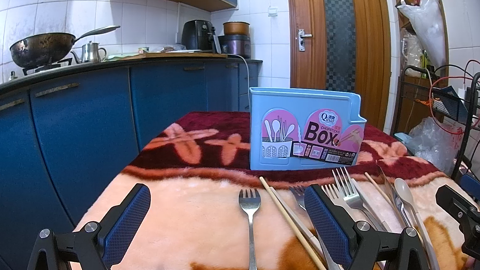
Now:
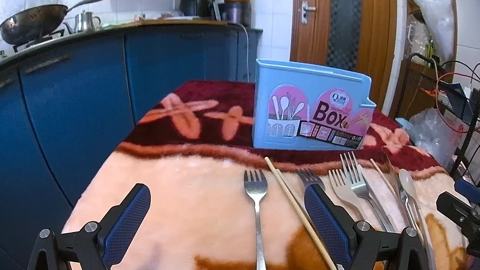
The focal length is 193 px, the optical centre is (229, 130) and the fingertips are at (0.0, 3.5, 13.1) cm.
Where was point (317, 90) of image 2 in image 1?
[306, 112]
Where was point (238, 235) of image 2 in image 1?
[233, 245]
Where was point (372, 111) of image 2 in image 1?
[363, 127]
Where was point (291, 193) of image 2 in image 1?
[284, 207]
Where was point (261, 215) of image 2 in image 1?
[254, 227]
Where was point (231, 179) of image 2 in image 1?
[227, 196]
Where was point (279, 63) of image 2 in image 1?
[270, 89]
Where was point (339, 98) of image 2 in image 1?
[328, 117]
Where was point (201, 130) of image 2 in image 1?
[202, 156]
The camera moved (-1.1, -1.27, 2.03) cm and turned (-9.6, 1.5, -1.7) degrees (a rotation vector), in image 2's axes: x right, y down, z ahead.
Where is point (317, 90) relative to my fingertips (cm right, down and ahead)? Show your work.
Match in image 1: (306, 112)
Lens distortion: too large to triangulate
Estimated depth ≈ 21.9 cm
Right of the camera ≈ 11.0 cm
Down from the camera ≈ -5.0 cm
Offset = (right, down, depth) − fingertips = (11.0, -5.0, 21.9) − (0.0, 3.5, 13.1) = (11.0, -8.5, 8.8) cm
Would closing now pinch that exact spot? no
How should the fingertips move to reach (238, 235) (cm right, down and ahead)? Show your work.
Match in image 1: (233, 245)
Lens distortion: too large to triangulate
Estimated depth ≈ 14.5 cm
Right of the camera ≈ 0.7 cm
Down from the camera ≈ 8.8 cm
Offset = (right, down, depth) − fingertips = (0.7, 8.8, 14.5) − (0.0, 3.5, 13.1) = (0.7, 5.3, 1.4) cm
Would closing now pinch that exact spot? no
